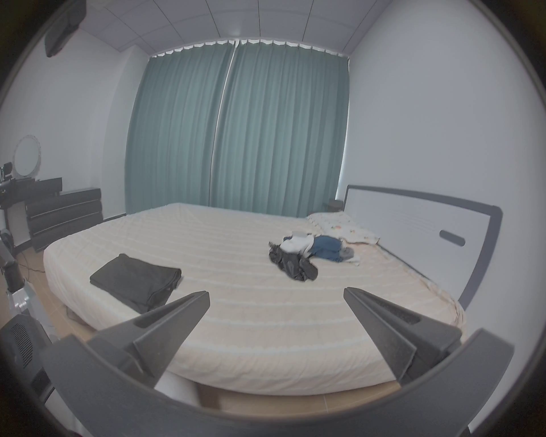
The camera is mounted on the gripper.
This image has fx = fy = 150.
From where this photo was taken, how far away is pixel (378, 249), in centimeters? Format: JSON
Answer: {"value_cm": 91}
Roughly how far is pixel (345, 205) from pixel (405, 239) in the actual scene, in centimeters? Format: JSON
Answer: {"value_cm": 88}
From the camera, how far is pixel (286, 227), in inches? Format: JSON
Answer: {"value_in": 48}
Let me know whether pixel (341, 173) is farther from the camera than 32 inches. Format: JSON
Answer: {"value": true}
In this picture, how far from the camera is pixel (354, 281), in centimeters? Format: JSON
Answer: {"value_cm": 56}
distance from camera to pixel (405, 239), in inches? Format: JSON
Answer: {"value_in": 29}
